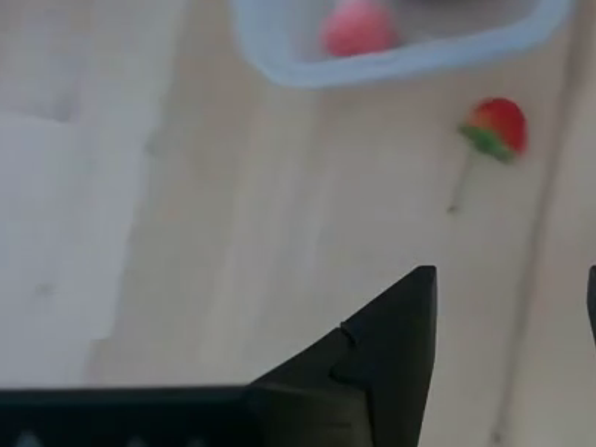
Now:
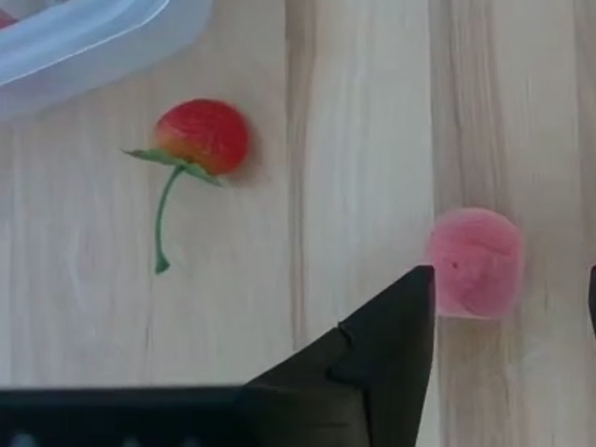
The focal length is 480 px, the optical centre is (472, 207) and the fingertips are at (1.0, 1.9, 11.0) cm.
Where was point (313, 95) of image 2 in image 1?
[575, 113]
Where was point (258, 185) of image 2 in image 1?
[522, 166]
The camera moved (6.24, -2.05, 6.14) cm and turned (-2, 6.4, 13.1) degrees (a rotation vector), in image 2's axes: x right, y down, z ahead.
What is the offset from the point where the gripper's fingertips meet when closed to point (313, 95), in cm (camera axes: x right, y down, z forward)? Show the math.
Match in image 1: (575, 113)
Lens distortion: small
With the camera's turn undone = (575, 113) rotated by (2, -6.4, -13.1) degrees = (496, 82)
Shift in x = 496 - 313 = 183 px
Pixels from centre = 496 - 472 = 24 px
Depth = (focal length * move right - pixels from centre * move ahead) / shift = (480 * 6.24 - 24 * 6.14) / 183 = (2995.2 - 147.36) / 183 = 2847.84 / 183 = 15.6 cm
Right of the camera = (x - centre x) * depth / focal length = (313 - 472) * 15.6 / 480 = -5.2 cm
Down from the camera = (y - centre y) * depth / focal length = (95 - 207) * 15.6 / 480 = -3.6 cm
Offset = (right, down, depth) - fingertips = (-5.2, -3.6, 15.6) - (1.0, 1.9, 11.0) = (-6.2, -5.5, 4.6) cm
Would the fingertips close on that exact spot? no
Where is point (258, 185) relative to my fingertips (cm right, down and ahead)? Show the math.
Match in image 1: (522, 166)
Lens distortion: small
With the camera's turn undone = (522, 166) rotated by (2, -6.4, -13.1) degrees = (456, 145)
Shift in x = 456 - 258 = 198 px
Pixels from centre = 456 - 472 = -16 px
Depth = (focal length * move right - pixels from centre * move ahead) / shift = (480 * 6.24 - (-16) * 6.14) / 198 = (2995.2 - (-98.24)) / 198 = 3093.44 / 198 = 15.6 cm
Right of the camera = (x - centre x) * depth / focal length = (258 - 472) * 15.6 / 480 = -7.0 cm
Down from the camera = (y - centre y) * depth / focal length = (185 - 207) * 15.6 / 480 = -0.7 cm
Offset = (right, down, depth) - fingertips = (-7.0, -0.7, 15.6) - (1.0, 1.9, 11.0) = (-8.0, -2.6, 4.6) cm
Would the fingertips close on that exact spot? no
